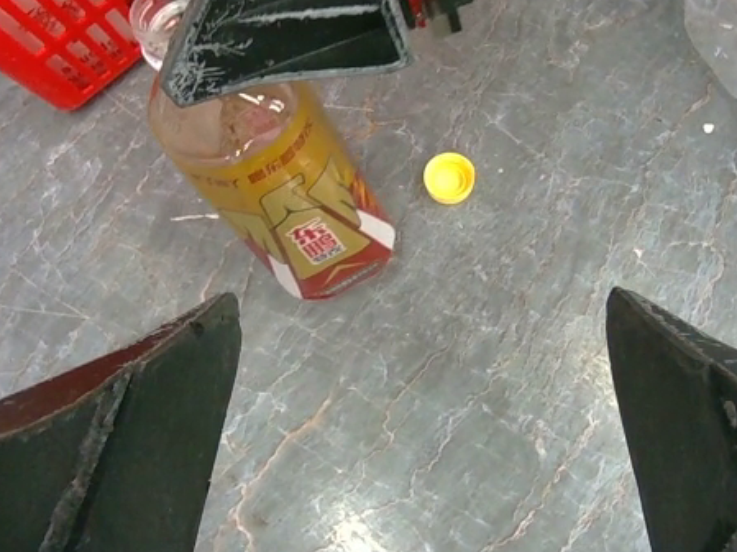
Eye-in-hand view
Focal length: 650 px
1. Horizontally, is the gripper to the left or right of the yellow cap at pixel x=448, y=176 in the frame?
left
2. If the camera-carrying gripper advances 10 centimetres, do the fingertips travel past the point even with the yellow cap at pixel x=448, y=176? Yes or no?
no
